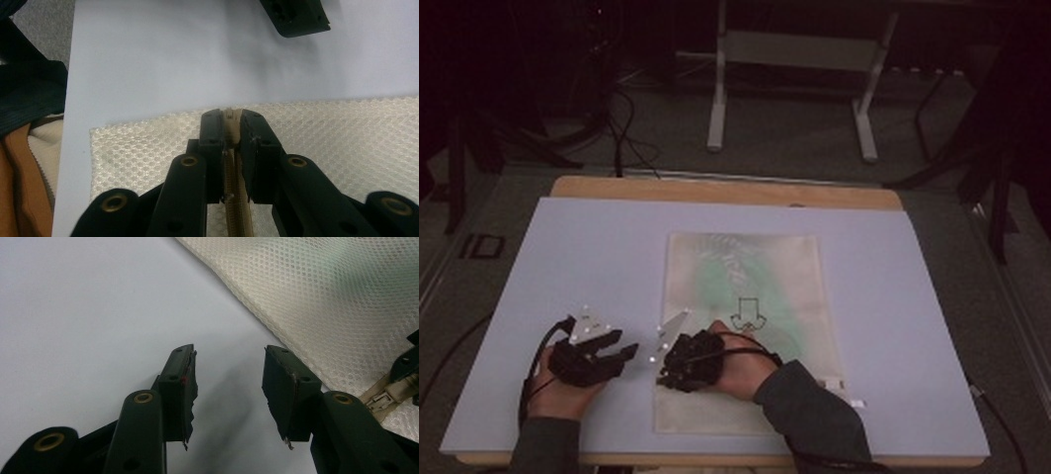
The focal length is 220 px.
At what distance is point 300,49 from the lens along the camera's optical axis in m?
0.15

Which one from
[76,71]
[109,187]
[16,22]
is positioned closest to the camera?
[109,187]

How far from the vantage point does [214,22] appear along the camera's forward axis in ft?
0.50

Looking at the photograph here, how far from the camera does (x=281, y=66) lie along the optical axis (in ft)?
0.47

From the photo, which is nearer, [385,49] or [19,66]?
[385,49]

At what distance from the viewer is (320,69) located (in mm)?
143

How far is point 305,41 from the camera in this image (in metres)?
0.15

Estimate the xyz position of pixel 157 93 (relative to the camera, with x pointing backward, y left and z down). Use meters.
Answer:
(-0.138, 0.033, -0.016)

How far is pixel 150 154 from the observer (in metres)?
0.13

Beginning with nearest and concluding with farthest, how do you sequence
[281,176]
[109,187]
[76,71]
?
[281,176] → [109,187] → [76,71]

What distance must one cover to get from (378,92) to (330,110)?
38 mm

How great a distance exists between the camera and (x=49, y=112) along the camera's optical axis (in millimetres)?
234

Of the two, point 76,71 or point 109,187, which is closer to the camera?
point 109,187

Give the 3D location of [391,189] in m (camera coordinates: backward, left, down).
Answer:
(-0.118, -0.101, 0.039)

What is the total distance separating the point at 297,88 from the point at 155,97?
91mm

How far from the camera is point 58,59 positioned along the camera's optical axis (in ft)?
2.63

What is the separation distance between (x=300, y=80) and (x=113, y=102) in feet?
0.40

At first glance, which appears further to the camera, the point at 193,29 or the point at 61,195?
the point at 193,29

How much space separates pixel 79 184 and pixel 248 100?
114 millimetres

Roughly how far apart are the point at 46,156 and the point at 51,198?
3.7 cm

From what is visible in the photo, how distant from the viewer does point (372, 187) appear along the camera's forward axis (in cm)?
12.0

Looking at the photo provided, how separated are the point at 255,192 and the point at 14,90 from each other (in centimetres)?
32.9

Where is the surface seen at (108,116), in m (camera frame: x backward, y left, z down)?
(-0.135, 0.063, -0.001)
